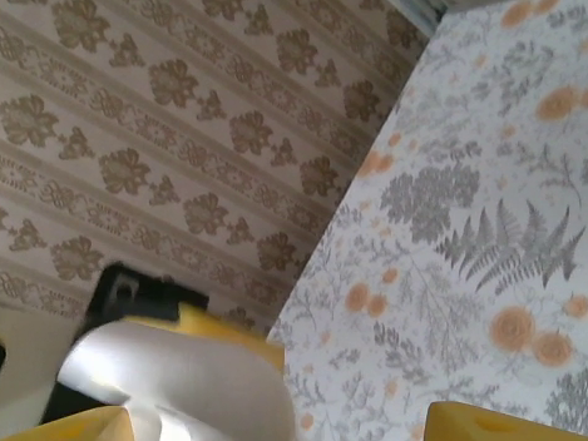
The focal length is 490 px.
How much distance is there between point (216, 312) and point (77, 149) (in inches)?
12.80

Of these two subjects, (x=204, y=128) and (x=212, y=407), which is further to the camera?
(x=204, y=128)

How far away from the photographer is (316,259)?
73.4 cm

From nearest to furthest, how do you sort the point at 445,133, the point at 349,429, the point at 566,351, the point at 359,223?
the point at 566,351
the point at 349,429
the point at 445,133
the point at 359,223

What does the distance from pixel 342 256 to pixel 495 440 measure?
614mm

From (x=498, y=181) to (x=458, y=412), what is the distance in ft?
1.597

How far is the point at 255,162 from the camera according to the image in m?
0.762

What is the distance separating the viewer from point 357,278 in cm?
63.7

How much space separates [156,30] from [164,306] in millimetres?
613

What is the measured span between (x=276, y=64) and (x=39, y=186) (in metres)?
0.381

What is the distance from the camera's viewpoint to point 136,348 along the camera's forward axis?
0.334ft

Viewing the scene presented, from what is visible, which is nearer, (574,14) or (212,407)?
(212,407)

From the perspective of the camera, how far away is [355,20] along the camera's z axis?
78.4 cm

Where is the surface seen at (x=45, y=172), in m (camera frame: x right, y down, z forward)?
(-0.332, -0.065, 0.641)

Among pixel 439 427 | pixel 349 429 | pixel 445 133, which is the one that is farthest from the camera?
pixel 445 133

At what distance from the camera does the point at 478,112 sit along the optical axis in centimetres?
60.0

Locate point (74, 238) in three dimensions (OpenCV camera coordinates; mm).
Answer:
(-308, 26, 672)

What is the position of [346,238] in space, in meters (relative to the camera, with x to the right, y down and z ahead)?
(0.074, 0.026, 0.697)

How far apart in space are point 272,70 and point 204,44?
0.108 metres

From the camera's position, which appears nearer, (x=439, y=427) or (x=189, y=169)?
(x=439, y=427)

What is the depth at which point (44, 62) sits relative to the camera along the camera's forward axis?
2.023 feet

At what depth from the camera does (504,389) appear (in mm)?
413

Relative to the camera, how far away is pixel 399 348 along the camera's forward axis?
0.525 metres
